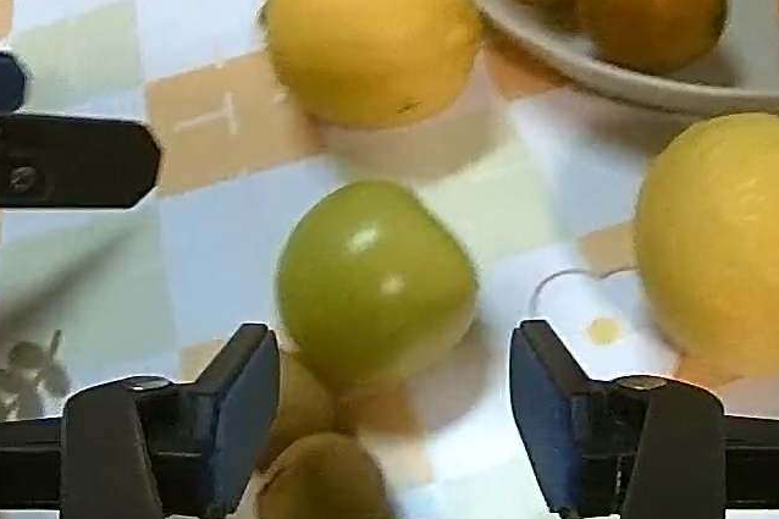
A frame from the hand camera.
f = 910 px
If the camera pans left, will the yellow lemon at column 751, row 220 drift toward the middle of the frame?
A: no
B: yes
A
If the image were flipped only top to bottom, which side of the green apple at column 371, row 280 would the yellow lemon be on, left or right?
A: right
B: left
A
